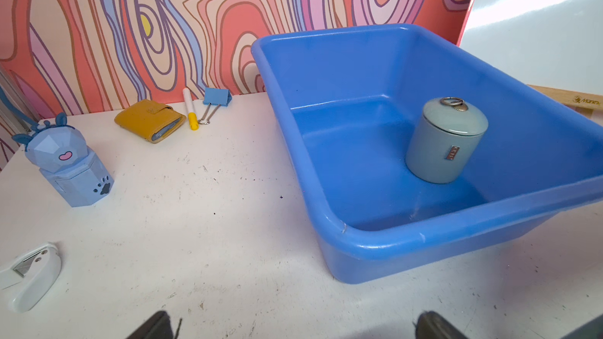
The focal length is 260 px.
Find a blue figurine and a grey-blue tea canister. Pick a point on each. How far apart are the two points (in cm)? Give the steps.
Blue figurine: pixel (67, 170), depth ~ 31.6 cm
Grey-blue tea canister: pixel (446, 141), depth ~ 32.5 cm
Gap across the image ~ 47.3 cm
Depth gap = 32.5 - 31.6 = 0.9 cm
Straight-line distance = sqrt(gap across the image**2 + depth gap**2) = sqrt(47.3**2 + 0.9**2) = 47.3 cm
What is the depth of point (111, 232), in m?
0.322
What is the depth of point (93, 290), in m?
0.274
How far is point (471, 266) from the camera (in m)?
0.290
